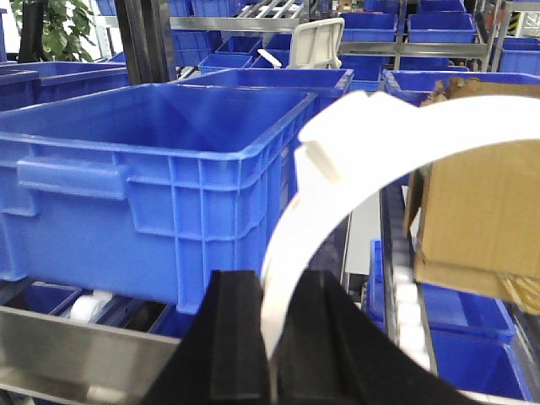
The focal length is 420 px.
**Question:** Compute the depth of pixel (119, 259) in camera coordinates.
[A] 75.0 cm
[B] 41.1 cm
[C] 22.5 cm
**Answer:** [B]

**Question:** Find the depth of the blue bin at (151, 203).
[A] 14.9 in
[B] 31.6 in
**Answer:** [A]

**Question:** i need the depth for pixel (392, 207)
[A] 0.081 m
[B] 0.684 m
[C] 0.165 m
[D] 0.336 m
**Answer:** [B]

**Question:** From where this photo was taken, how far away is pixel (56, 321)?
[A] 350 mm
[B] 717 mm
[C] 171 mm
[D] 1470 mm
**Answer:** [A]

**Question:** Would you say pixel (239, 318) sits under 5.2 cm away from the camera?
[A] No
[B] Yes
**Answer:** [A]

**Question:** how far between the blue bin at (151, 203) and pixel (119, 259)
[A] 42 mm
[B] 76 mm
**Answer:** [B]

